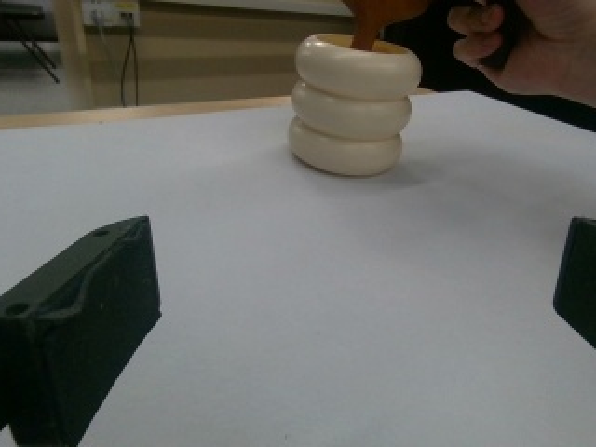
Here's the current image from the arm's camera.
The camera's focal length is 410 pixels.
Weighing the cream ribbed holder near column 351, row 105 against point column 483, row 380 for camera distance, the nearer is point column 483, row 380.
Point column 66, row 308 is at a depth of 6.3 cm.
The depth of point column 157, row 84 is 152.9 cm.
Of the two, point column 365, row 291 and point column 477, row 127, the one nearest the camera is point column 365, row 291.
